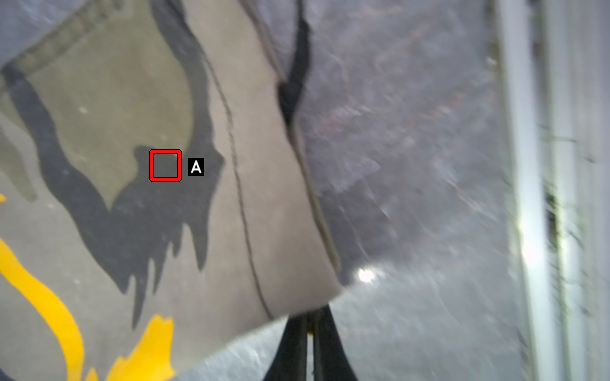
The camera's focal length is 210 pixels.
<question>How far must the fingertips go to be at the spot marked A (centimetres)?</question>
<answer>8.4 cm</answer>
